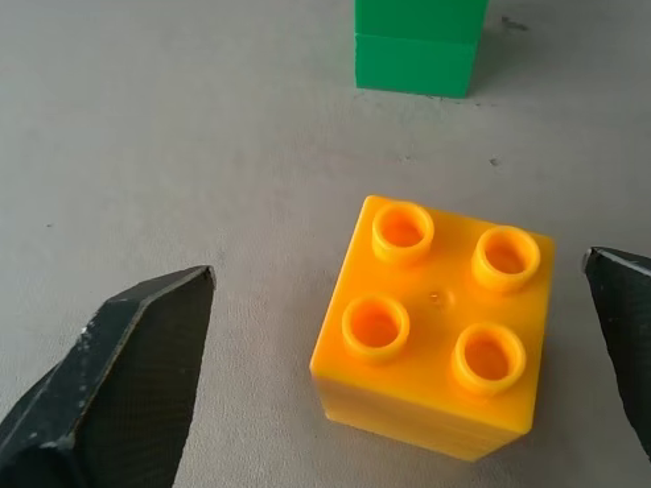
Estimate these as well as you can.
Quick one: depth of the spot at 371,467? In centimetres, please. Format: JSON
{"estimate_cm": 10.6}
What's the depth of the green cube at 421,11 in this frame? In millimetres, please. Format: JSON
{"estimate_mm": 131}
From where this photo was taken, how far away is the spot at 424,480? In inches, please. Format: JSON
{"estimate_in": 4.1}
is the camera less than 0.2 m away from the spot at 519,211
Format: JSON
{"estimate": true}
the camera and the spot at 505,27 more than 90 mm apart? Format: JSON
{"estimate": true}
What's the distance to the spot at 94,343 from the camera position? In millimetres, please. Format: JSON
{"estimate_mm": 67}
